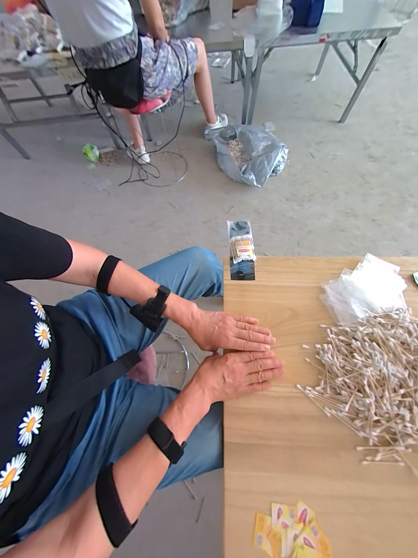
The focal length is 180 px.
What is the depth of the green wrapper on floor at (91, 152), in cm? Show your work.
Endpoints: (90, 144), (90, 161)
Physical size ≈ 12.9 cm
Size in pixels = 161 − 144 = 17 px
Depth = focal length × physical size / size in pixels = 180 × 12.9 / 17 = 136.6 cm
